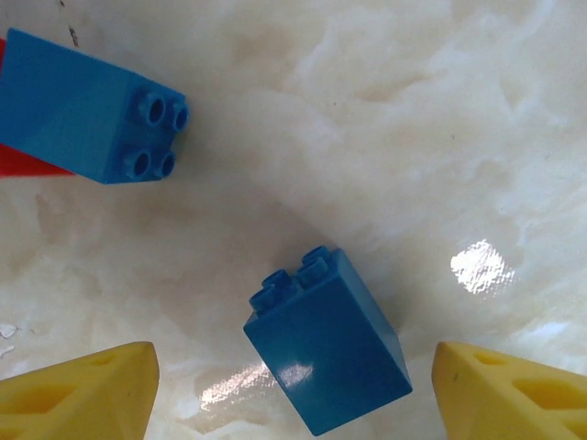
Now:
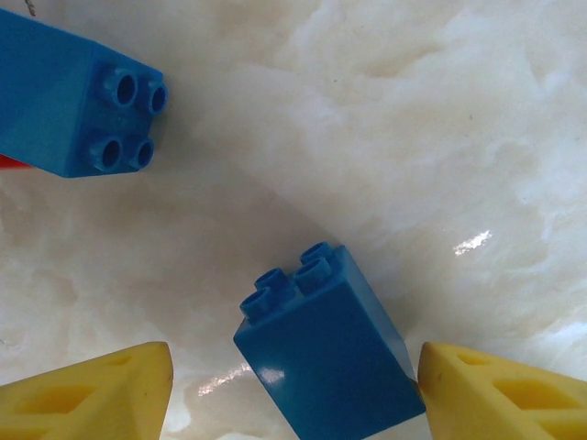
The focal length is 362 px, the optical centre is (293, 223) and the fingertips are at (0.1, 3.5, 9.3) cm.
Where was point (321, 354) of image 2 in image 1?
[321, 342]
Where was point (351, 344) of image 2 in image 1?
[346, 333]
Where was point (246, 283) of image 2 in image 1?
[254, 282]
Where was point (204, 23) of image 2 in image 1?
[221, 54]
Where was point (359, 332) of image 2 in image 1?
[353, 322]
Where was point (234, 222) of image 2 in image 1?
[243, 226]
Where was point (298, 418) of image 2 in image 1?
[302, 400]
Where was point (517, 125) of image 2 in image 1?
[494, 144]
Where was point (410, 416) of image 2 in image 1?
[397, 397]
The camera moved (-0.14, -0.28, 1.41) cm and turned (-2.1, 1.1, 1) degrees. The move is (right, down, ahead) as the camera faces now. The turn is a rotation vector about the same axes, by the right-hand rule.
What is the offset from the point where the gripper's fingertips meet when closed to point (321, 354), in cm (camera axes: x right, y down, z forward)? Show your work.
Match in image 1: (321, 342)
Lens distortion: small
With the camera's turn undone = (321, 342) rotated by (2.1, -1.1, -1) degrees = (316, 327)
Parallax in y = 327 - 354 = -27 px
Pixels from centre = 327 - 223 = 104 px
Depth = (focal length * move down - pixels from centre * move ahead) / parallax = (362 * (-0.28) - 104 * 1.41) / (-27) = (-101.36 - 146.64) / (-27) = -248 / (-27) = 9.2 cm
Right of the camera = (x - centre x) * depth / focal length = (321 - 293) * 9.2 / 362 = 0.7 cm
Down from the camera = (y - centre y) * depth / focal length = (354 - 223) * 9.2 / 362 = 3.3 cm
From the fingertips = (right, down, depth) - fingertips = (0.7, 3.3, 9.2) - (0.1, 3.5, 9.3) = (0.6, -0.2, -0.1) cm
Between the fingers? yes
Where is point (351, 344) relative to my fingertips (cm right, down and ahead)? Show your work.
Match in image 1: (346, 333)
Lens distortion: small
With the camera's turn undone = (346, 333) rotated by (2.1, -1.1, -1) degrees = (340, 318)
Parallax in y = 318 - 344 = -26 px
Pixels from centre = 318 - 223 = 95 px
Depth = (focal length * move down - pixels from centre * move ahead) / parallax = (362 * (-0.28) - 95 * 1.41) / (-26) = (-101.36 - 133.95) / (-26) = -235.31 / (-26) = 9.1 cm
Right of the camera = (x - centre x) * depth / focal length = (351 - 293) * 9.1 / 362 = 1.5 cm
Down from the camera = (y - centre y) * depth / focal length = (344 - 223) * 9.1 / 362 = 3.0 cm
From the fingertips = (right, down, depth) - fingertips = (1.5, 3.0, 9.1) - (0.1, 3.5, 9.3) = (1.4, -0.5, -0.2) cm
Between the fingers? yes
